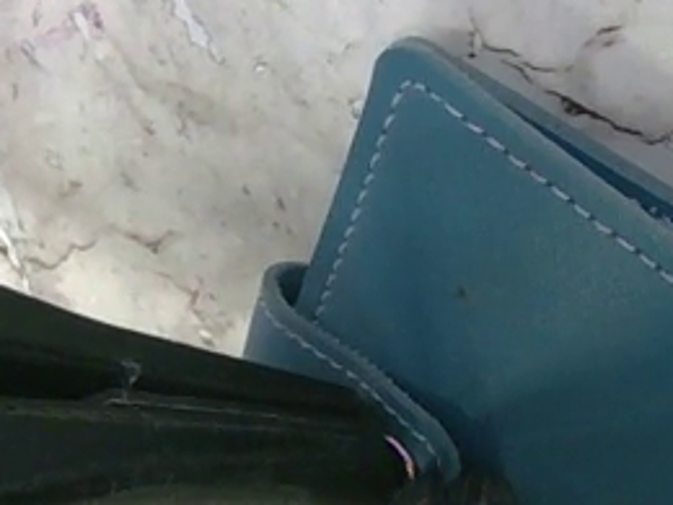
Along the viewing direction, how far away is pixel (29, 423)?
approximately 11.2 cm
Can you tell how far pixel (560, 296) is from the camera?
approximately 12.7 cm
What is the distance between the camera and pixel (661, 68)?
approximately 12.5 cm
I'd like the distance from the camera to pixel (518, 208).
approximately 12.8 cm
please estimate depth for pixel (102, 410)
approximately 12.0 cm
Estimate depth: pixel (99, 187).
approximately 20.0 cm
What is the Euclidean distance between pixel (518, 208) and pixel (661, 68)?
approximately 2.2 cm
